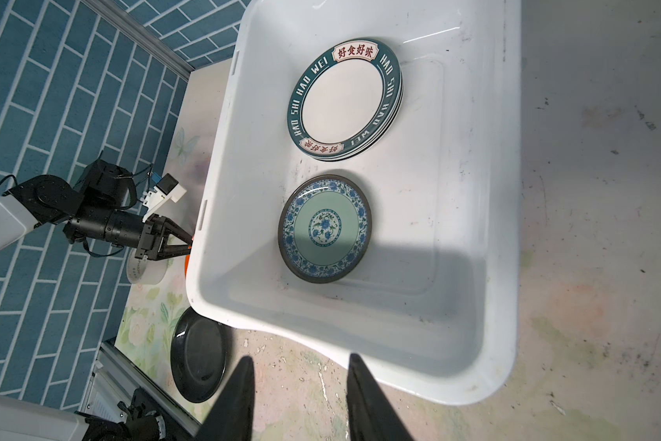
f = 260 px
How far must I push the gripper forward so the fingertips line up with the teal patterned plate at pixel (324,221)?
11.5 in

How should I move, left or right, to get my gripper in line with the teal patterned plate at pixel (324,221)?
right

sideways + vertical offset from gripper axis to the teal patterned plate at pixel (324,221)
1.9 in right; 3.9 in down

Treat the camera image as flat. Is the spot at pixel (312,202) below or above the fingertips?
above

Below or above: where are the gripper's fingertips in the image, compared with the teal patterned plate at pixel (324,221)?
below

